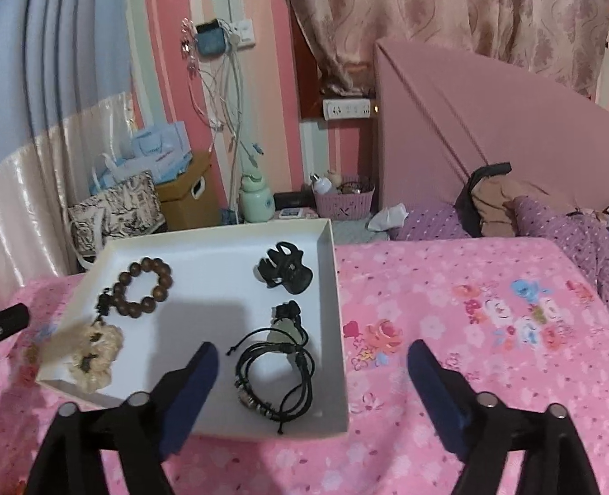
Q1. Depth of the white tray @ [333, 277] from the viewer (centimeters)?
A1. 26.8

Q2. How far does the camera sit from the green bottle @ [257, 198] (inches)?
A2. 35.1

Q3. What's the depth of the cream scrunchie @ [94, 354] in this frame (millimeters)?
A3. 217

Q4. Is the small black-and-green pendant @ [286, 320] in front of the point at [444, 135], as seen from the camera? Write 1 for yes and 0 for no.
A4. 1

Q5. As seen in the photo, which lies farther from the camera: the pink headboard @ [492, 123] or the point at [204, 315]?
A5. pink headboard @ [492, 123]

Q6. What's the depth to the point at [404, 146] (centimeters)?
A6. 74.3

